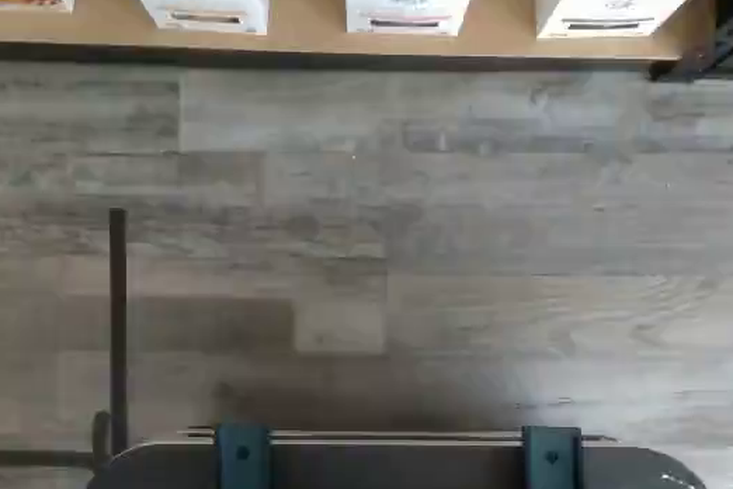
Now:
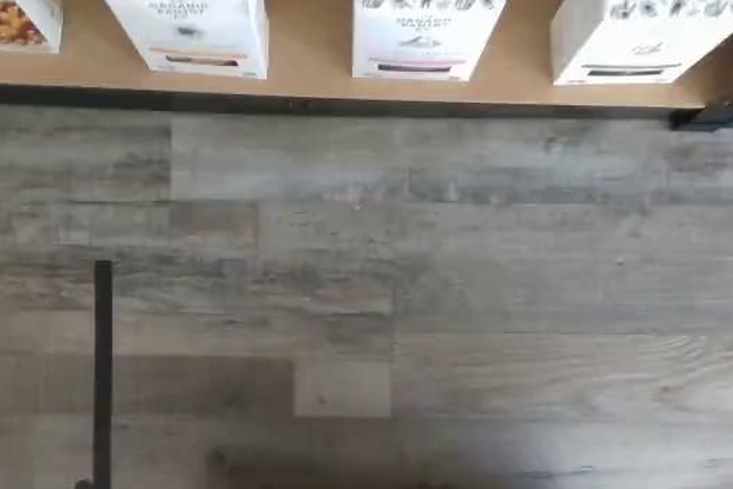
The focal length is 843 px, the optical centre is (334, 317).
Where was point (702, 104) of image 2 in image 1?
[679, 56]
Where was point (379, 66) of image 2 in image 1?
[371, 22]
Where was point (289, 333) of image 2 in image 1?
[290, 276]
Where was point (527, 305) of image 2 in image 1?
[512, 249]
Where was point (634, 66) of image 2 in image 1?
[610, 20]
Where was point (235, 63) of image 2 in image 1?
[237, 20]
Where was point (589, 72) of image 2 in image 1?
[569, 26]
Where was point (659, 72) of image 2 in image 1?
[635, 25]
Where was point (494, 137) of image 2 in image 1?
[483, 89]
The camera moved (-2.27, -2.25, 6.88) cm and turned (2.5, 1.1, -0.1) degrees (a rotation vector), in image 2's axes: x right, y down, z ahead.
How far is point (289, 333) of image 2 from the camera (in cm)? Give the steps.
Match in image 1: (290, 276)
Lens distortion: small
Without the rotation = (290, 276) rotated by (-2.5, -1.1, 0.1) degrees = (274, 313)
Parallax in y = 313 - 333 = -20 px
Pixels from centre = 313 - 317 = -4 px
Depth = (focal length * move down - pixels from centre * move ahead) / parallax = (843 * (-2.25) - (-4) * 6.88) / (-20) = (-1896.75 - (-27.52)) / (-20) = -1869.23 / (-20) = 93.5 cm
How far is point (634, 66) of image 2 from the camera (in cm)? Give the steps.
Match in image 1: (610, 20)
Lens distortion: small
Without the rotation = (610, 20) rotated by (-2.5, -1.1, 0.1) degrees = (589, 63)
Parallax in x = 589 - 634 = -45 px
Pixels from centre = 589 - 334 = 255 px
Depth = (focal length * move right - pixels from centre * move ahead) / parallax = (843 * (-2.27) - 255 * 6.88) / (-45) = (-1913.61 - 1754.4) / (-45) = -3668.01 / (-45) = 81.5 cm
